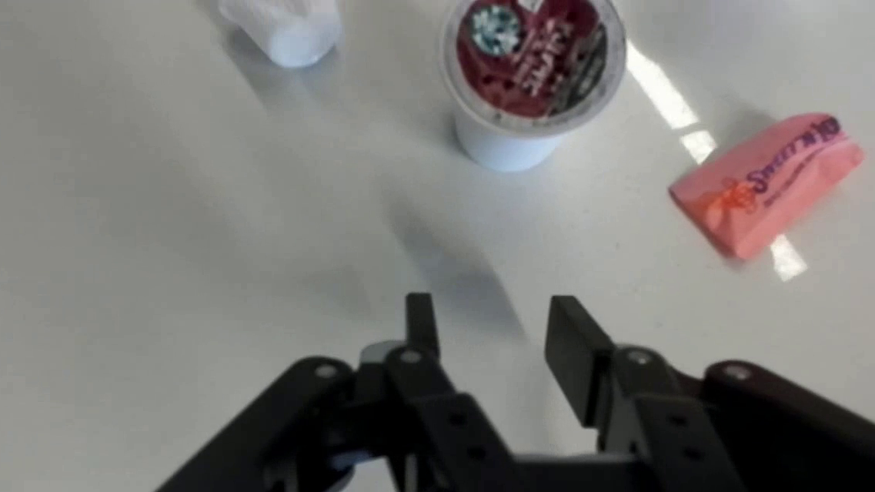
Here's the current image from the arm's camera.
Q1. Estimate the pink sweetener packet's real width, not how big it looks in the image. No need to be exact.
A1. About 30 mm.

Q2. The pink sweetener packet or the red-lidded coffee pod, which one's closer?
A2. The red-lidded coffee pod.

